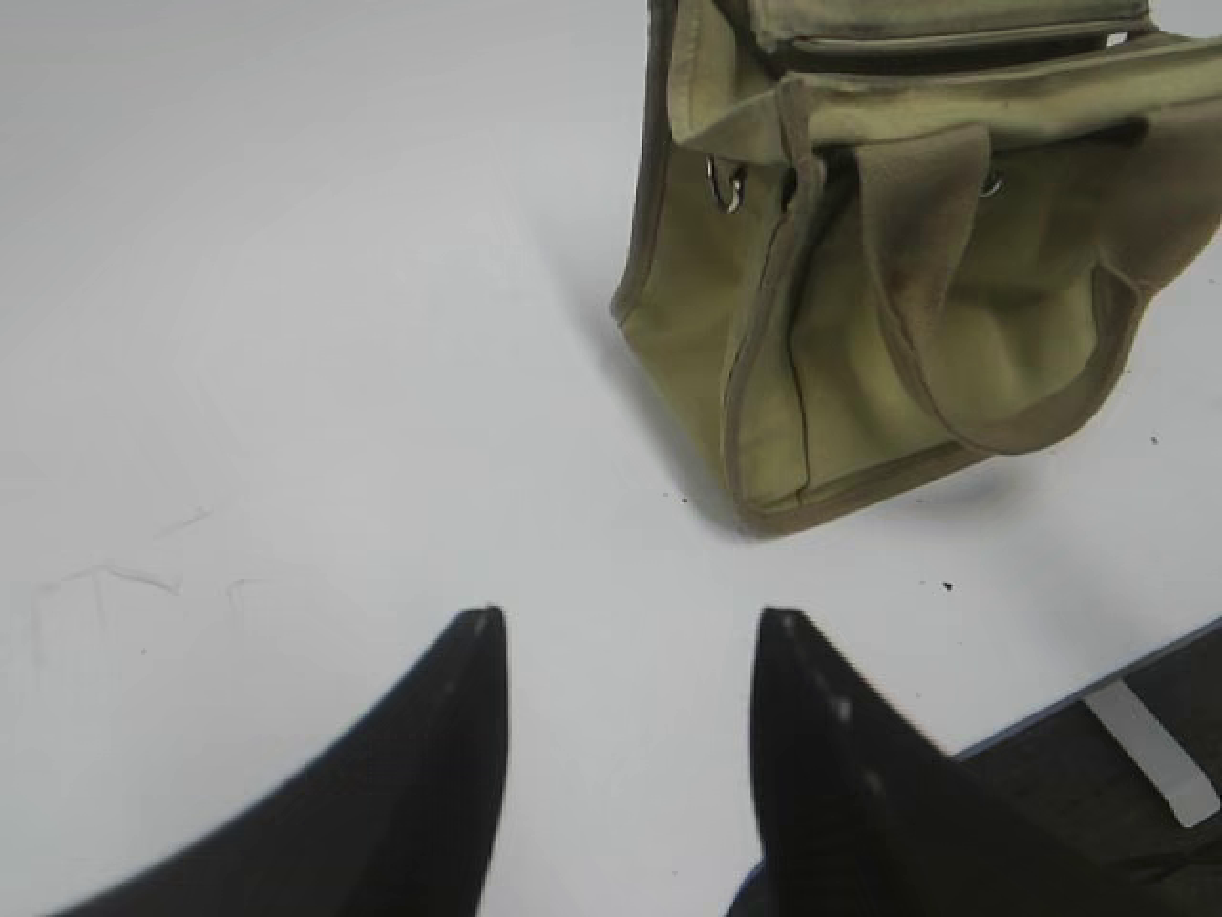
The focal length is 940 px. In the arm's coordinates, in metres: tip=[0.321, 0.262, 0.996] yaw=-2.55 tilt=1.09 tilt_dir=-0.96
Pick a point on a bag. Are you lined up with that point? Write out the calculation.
Bag: pixel (860, 344)
Where the gripper would land if lowered straight down: below the picture
Offset right in the picture ≈ 0.079 m
Offset up in the picture ≈ 0.191 m
Picture right, in the arm's axes = (cos(yaw), sin(yaw)) = (cos(-2.55), sin(-2.55)) = (-0.830, -0.558)
Picture up, in the arm's axes = (-sin(yaw), cos(yaw)) = (0.558, -0.830)
Move = offset right * picture right + offset up * picture up = 0.079 * (-0.830, -0.558) + 0.191 * (0.558, -0.830) = (0.041, -0.203) m
New position = tip + move = (0.321, 0.262) + (0.041, -0.203) = (0.362, 0.059) m
Distance to move = sqrt(0.041^2 + (-0.203)^2) = 0.207 m
Lined up (within 0.02 m)? 0.207 >= 0.02, so no
